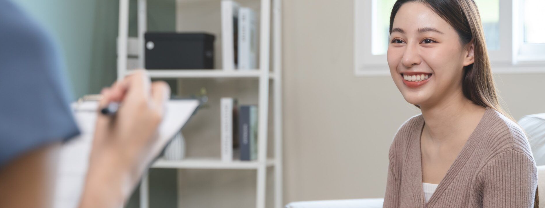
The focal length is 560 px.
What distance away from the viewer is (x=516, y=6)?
226 centimetres

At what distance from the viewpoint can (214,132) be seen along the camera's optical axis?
9.34ft

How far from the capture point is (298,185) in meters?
2.71

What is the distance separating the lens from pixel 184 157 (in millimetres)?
2799

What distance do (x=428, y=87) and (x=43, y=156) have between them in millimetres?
1074

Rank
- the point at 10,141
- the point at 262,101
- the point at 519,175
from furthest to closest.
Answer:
the point at 262,101, the point at 519,175, the point at 10,141

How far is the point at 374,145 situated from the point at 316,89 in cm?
37

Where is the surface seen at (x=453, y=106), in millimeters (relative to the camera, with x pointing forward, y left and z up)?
(1323, -432, -5)

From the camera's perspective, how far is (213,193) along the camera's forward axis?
289 cm

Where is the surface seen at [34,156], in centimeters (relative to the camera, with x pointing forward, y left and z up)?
(36, 15, -3)

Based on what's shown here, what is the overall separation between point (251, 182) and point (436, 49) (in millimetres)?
1682

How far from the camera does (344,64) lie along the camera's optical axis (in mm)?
2574

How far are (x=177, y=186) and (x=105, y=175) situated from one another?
253 cm

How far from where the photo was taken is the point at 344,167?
2609 mm

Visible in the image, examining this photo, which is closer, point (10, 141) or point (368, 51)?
point (10, 141)

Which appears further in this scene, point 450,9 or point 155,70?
point 155,70

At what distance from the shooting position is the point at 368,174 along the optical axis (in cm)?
256

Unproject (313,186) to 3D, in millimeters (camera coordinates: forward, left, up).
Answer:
(2684, -196, -391)

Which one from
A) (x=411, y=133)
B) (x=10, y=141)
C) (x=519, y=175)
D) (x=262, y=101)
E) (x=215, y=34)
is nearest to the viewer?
(x=10, y=141)

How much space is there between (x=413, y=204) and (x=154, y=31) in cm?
182

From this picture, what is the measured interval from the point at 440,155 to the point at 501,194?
23 centimetres

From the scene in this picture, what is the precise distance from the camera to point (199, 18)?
286 centimetres
